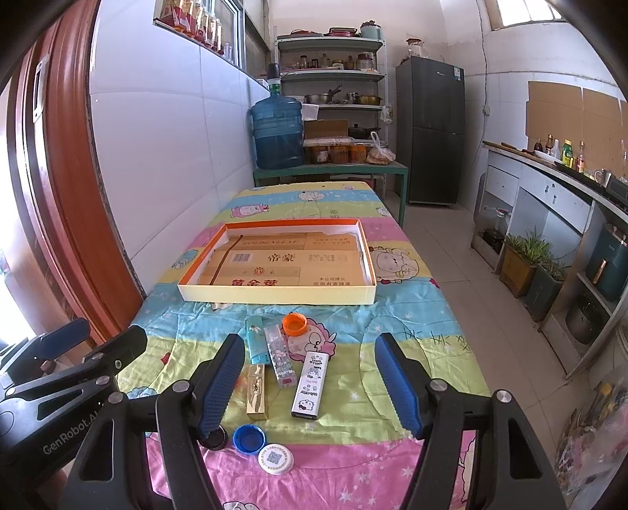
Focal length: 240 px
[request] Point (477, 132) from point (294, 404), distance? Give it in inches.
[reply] 102.2 inches
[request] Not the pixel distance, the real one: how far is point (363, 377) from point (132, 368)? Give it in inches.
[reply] 11.8 inches
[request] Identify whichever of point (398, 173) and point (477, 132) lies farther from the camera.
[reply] Point (477, 132)
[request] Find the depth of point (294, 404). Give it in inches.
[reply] 8.3 inches
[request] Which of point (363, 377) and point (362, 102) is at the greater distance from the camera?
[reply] Point (362, 102)
